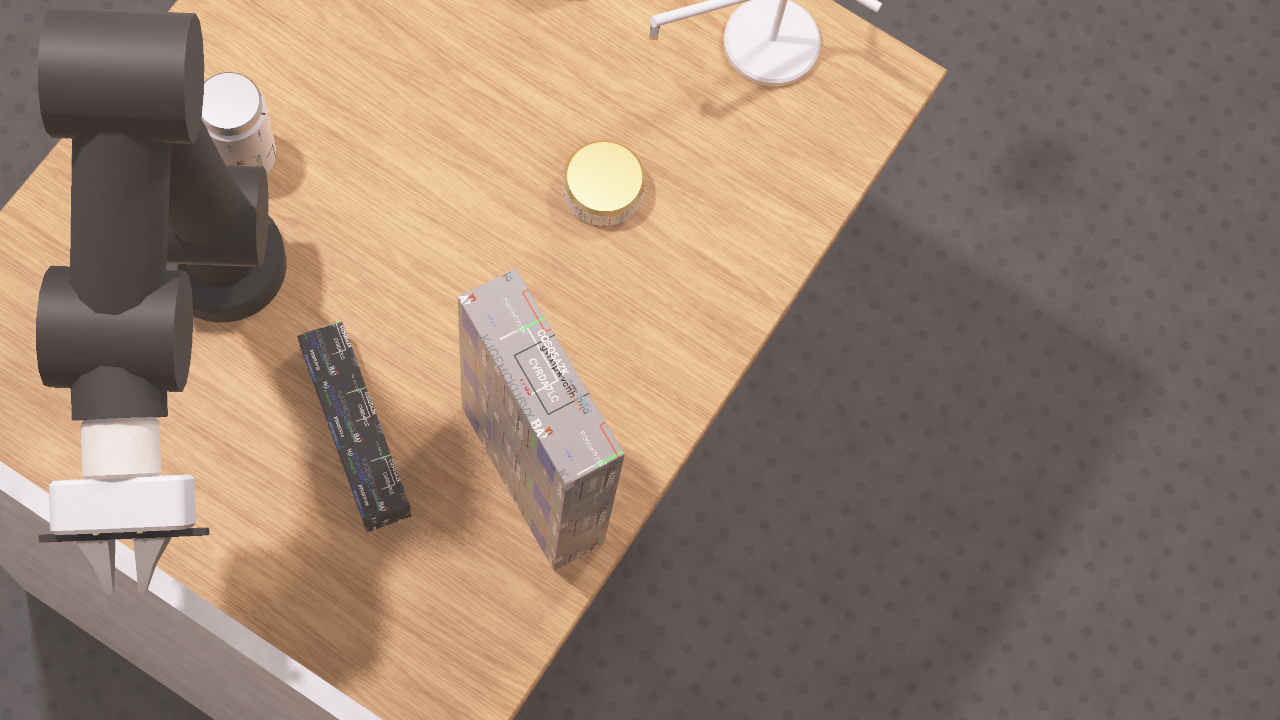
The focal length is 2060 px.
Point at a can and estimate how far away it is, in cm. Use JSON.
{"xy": [603, 183], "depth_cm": 210.1}
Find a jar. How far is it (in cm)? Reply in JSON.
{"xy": [238, 121], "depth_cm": 199.0}
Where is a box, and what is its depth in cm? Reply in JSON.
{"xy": [536, 419], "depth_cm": 171.9}
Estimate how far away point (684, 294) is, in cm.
210.6
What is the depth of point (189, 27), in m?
1.488
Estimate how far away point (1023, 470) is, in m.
3.014
